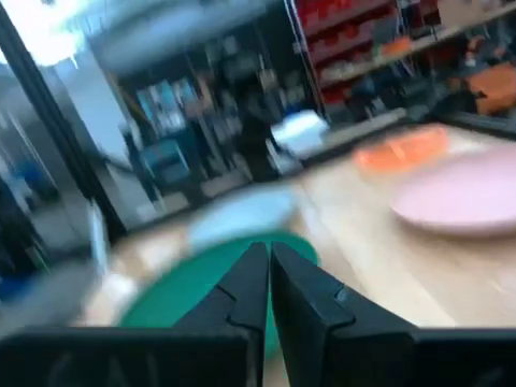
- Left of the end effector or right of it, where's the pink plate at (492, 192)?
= right
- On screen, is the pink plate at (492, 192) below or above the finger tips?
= Above.
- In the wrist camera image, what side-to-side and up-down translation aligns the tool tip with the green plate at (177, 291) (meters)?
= left: 0.082, down: 0.217
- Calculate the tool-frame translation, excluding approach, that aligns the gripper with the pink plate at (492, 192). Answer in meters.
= right: 0.297, down: 0.084
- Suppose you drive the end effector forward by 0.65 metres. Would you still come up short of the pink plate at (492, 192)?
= No.
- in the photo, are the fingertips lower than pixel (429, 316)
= No.
